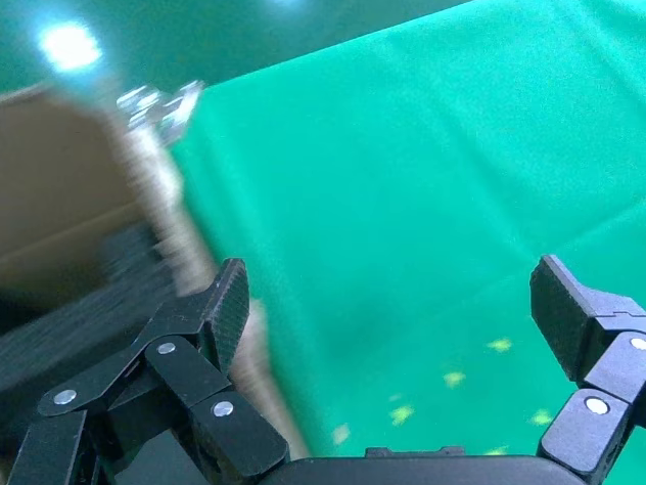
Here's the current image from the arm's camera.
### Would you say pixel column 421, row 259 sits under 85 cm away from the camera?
Yep

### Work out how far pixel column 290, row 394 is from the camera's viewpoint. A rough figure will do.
Roughly 40 cm

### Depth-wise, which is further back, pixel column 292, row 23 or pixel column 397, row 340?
Pixel column 292, row 23

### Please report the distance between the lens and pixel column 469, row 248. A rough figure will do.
Roughly 46 cm

